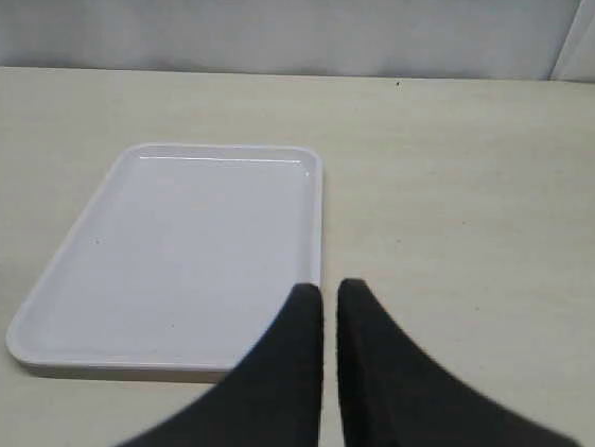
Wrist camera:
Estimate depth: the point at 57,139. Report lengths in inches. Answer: 21.9 in.
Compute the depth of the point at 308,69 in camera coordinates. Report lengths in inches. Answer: 27.5 in.
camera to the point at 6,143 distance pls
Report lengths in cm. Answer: 54.9 cm.
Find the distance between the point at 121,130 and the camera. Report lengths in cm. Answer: 57.4 cm.
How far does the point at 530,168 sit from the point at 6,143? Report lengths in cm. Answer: 53.6 cm.
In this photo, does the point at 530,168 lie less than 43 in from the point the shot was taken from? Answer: Yes.
